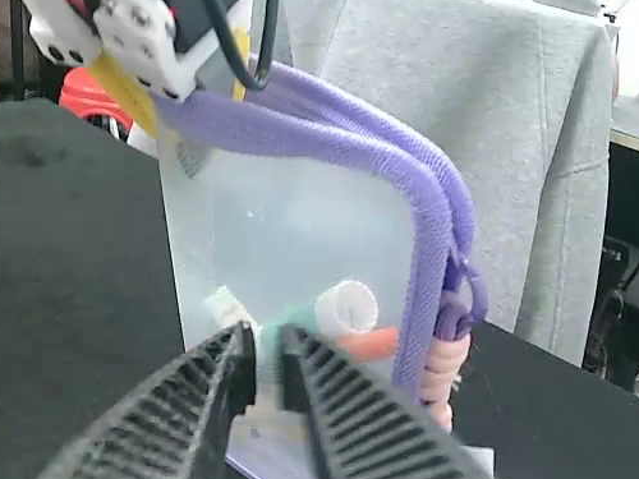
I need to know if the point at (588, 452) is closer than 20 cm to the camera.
no
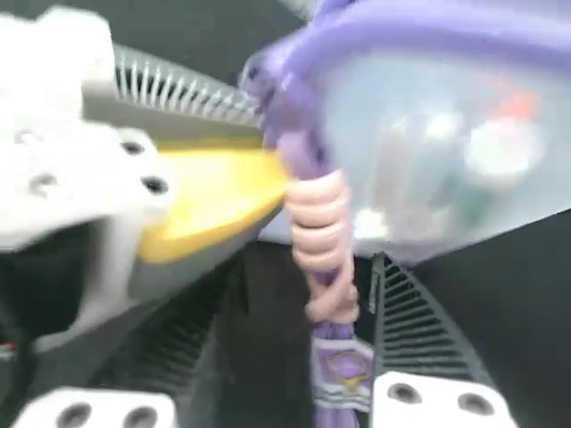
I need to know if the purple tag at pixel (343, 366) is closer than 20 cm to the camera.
yes
